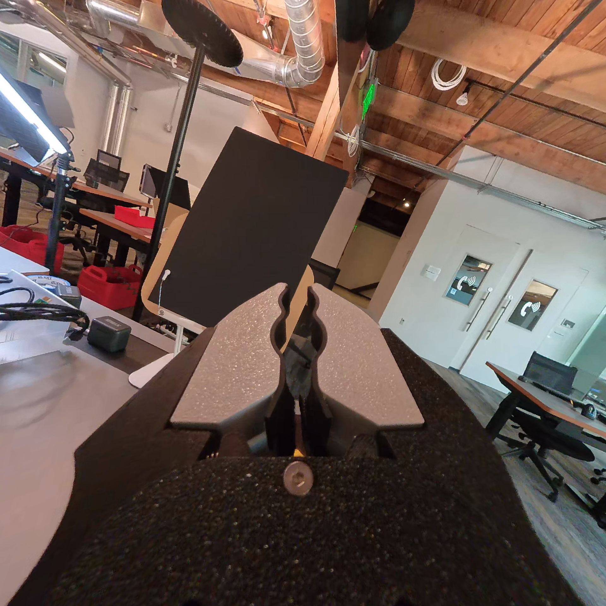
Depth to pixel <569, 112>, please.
2.77 meters
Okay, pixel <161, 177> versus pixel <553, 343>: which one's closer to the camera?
Pixel <161, 177>
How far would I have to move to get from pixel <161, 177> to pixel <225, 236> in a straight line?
1.63 meters
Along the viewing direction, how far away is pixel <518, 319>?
4.33 meters
